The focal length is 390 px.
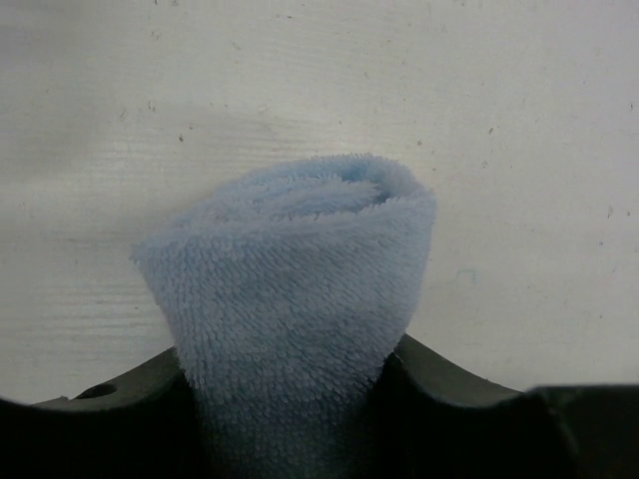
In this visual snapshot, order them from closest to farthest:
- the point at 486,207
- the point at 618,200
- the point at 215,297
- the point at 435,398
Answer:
the point at 435,398
the point at 215,297
the point at 486,207
the point at 618,200

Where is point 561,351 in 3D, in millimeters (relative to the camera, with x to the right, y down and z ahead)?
(150, 69, 245)

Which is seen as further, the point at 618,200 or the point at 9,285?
the point at 618,200

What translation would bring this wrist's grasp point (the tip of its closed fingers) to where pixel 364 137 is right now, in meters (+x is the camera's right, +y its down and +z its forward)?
(0.028, -0.078, 0.048)

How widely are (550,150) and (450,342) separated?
12.6 centimetres

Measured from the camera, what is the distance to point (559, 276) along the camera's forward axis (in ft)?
0.780

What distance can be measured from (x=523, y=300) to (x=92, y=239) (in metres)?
0.234

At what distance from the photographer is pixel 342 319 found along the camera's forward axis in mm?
92

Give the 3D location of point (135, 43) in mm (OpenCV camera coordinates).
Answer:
(-82, -86, 166)

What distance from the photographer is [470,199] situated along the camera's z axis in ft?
0.707

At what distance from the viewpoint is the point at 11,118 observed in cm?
15.8

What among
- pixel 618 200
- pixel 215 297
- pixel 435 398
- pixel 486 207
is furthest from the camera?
pixel 618 200

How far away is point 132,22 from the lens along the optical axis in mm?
165

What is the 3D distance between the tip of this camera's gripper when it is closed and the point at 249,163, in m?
0.077

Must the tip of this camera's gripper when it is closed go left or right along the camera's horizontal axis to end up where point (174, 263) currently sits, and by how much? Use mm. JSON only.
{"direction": "left", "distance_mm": 27}

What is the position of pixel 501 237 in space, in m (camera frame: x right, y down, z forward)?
(0.101, -0.003, 0.223)

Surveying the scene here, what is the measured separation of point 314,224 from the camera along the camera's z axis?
9.3 centimetres

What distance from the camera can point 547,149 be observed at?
0.737ft

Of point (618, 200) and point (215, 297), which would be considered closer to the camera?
point (215, 297)

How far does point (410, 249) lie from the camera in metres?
0.100

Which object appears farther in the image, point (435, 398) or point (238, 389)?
point (238, 389)

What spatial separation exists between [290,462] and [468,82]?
19.9 cm

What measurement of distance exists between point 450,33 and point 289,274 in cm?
17.8

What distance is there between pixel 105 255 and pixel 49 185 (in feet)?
0.122

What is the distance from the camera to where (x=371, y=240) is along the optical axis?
0.094 m

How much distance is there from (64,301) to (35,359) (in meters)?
0.029

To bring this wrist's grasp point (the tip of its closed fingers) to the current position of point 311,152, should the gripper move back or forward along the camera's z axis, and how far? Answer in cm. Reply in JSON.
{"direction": "forward", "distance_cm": 4.2}
